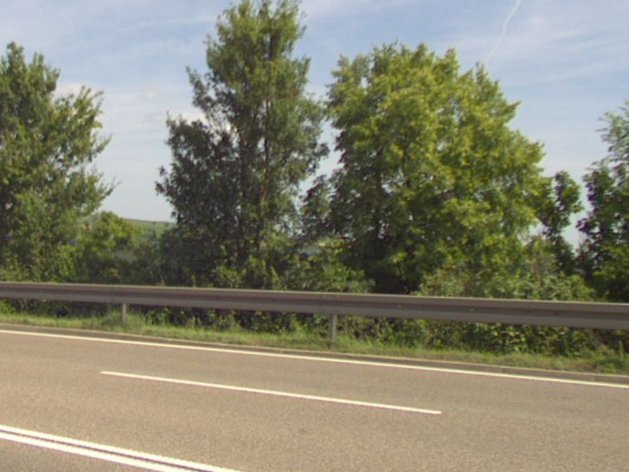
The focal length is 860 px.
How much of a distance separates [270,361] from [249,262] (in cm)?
537

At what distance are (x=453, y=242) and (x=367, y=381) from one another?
26.7 ft

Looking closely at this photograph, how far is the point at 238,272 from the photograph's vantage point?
16.9 meters

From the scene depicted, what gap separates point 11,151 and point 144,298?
8360 millimetres

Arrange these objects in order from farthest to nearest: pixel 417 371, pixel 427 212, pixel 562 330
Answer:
pixel 427 212 > pixel 562 330 > pixel 417 371

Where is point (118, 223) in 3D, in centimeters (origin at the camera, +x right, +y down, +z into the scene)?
(-486, -30, 2127)

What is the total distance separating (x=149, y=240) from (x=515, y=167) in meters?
7.74

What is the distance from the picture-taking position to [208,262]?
17339 mm

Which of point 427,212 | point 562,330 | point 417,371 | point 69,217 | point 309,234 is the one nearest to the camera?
point 417,371

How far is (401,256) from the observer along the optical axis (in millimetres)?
16364

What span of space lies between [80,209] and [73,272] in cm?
378

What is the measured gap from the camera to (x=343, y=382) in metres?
10.2

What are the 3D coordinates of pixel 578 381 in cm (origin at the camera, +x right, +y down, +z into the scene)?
(288, 161, 1088)

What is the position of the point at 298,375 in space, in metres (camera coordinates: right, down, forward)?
(-0.22, 1.61, 10.54)

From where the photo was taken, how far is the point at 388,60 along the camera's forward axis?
61.4 ft

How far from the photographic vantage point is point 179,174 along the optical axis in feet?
59.7

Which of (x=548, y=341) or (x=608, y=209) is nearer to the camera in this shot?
(x=548, y=341)

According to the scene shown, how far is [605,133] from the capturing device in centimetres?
1514

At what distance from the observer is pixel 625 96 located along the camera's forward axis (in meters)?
14.8

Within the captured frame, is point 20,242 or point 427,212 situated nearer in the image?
point 427,212

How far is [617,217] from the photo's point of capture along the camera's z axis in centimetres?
1474

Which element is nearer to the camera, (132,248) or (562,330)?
(562,330)

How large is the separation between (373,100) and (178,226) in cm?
461
